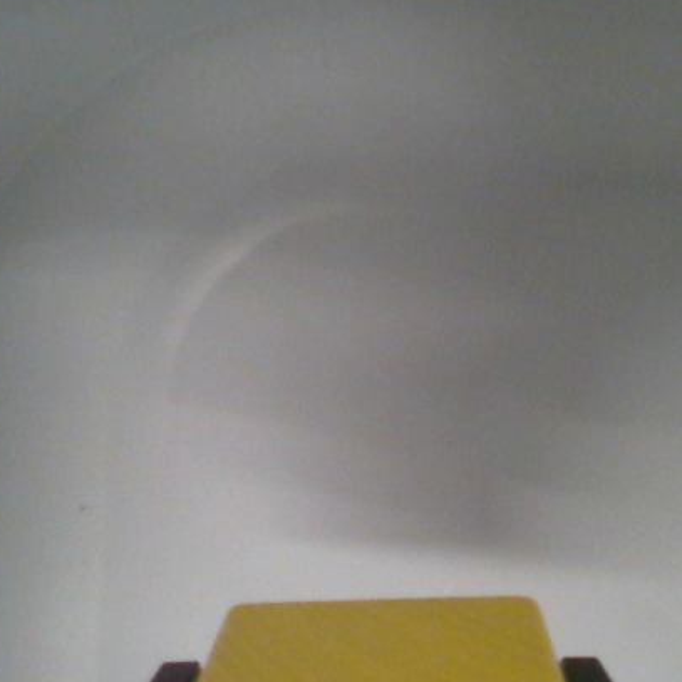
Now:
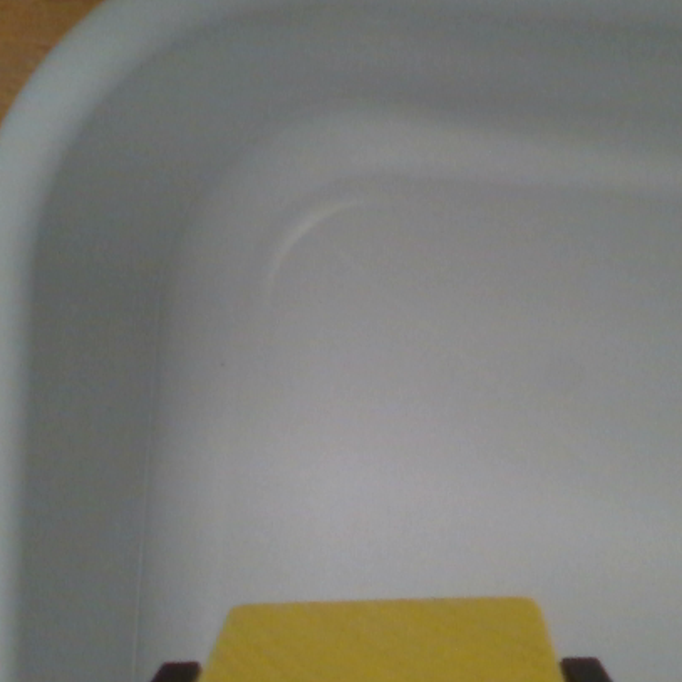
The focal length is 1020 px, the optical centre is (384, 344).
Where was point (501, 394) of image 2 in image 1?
[599, 566]
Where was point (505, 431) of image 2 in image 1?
[604, 633]
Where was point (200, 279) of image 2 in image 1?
[37, 354]
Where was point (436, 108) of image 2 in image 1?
[482, 32]
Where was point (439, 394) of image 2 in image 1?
[484, 565]
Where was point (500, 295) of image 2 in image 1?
[598, 386]
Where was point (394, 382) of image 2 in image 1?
[401, 543]
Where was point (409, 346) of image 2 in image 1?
[429, 476]
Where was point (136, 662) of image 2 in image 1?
out of view
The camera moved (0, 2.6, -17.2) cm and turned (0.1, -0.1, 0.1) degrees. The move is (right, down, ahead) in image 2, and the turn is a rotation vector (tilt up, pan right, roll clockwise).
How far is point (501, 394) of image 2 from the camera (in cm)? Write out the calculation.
In image 1: (599, 566)
Lens distortion: small
Without the rotation = (599, 566) rotated by (-0.1, 0.1, -0.1) degrees = (601, 568)
Disparity in y = 568 - 394 = 174 px
Pixels from centre = 568 - 344 = 224 px
Depth = (focal length * move down - pixels from centre * move ahead) / disparity = (1020 * 2.6 - 224 * (-17.2)) / 174 = (2652 - (-3852.8)) / 174 = 6504.8 / 174 = 37.4 cm
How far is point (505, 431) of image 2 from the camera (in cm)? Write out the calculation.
In image 1: (604, 633)
Lens distortion: small
Without the rotation = (604, 633) rotated by (-0.1, 0.1, -0.1) degrees = (606, 635)
Disparity in y = 635 - 431 = 204 px
Pixels from centre = 635 - 344 = 291 px
Depth = (focal length * move down - pixels from centre * move ahead) / disparity = (1020 * 2.6 - 291 * (-17.2)) / 204 = (2652 - (-5005.2)) / 204 = 7657.2 / 204 = 37.5 cm
